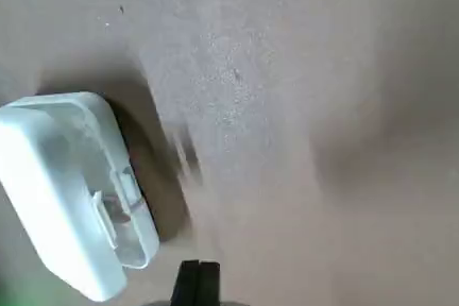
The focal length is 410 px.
Query: What would the box measure tip to tip?
1: 115 mm
2: 779 mm
3: 412 mm
4: 218 mm
Result: 1
Query: Guess how far the box is from the lens.
1: 124 mm
2: 203 mm
3: 332 mm
4: 76 mm
Result: 2
